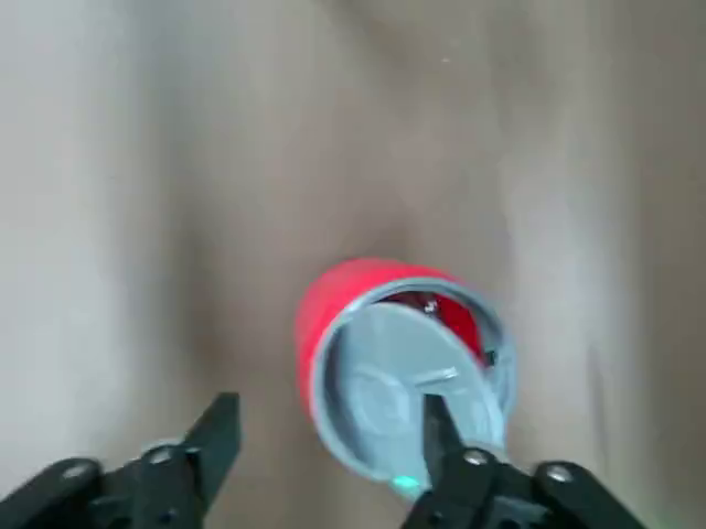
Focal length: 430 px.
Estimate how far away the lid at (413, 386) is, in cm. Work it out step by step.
Physical span ≈ 12.8 cm
Edges: (323, 438), (469, 355)
Apparent span = √((469 - 323)² + (438 - 355)²) = 168 px
Distance = focal length · physical span / apparent span = 430 · 12.8 / 168 = 32.8 cm
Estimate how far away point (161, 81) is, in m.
0.480
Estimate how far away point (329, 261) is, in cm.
52.1
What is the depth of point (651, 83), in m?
0.580
